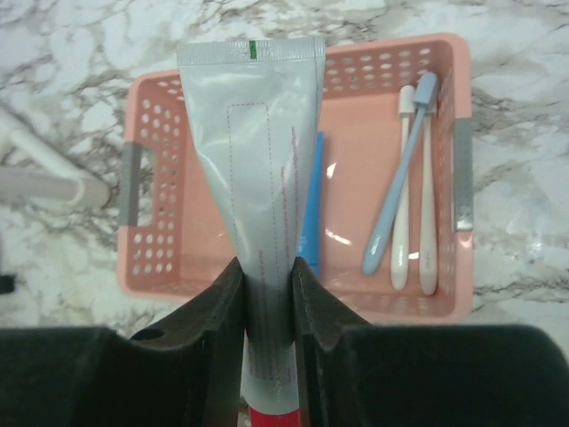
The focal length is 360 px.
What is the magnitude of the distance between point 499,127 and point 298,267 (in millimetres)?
285

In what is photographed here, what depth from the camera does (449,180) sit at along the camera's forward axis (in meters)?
0.278

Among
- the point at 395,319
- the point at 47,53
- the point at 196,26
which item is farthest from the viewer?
the point at 47,53

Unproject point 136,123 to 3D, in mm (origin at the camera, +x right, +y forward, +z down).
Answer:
(-141, 342, -85)

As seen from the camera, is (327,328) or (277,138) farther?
(277,138)

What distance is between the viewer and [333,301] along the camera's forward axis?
0.094 m

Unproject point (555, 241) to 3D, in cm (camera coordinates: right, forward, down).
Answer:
(22.8, 29.5, 2.4)

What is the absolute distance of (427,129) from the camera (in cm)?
32.1

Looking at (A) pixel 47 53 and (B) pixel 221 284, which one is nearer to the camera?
(B) pixel 221 284

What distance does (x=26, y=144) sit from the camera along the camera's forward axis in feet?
1.521

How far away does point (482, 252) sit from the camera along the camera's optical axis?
31.2 cm

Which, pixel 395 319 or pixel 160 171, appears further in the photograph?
pixel 160 171

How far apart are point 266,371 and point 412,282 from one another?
22.3 centimetres

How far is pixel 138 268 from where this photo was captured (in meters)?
0.343

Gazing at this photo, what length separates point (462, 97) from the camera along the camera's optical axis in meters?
0.249

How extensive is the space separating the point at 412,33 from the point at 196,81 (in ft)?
1.006

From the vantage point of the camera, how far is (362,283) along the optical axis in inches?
13.27

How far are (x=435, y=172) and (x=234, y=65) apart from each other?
25.4cm

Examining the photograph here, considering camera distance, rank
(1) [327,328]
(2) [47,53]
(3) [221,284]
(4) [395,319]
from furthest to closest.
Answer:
(2) [47,53]
(4) [395,319]
(3) [221,284]
(1) [327,328]

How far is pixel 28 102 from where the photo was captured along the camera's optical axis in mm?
507

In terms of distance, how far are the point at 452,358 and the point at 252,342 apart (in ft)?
0.361

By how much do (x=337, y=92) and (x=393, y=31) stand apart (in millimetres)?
86

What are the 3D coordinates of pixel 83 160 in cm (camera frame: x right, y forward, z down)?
(-26.1, 46.5, -6.9)
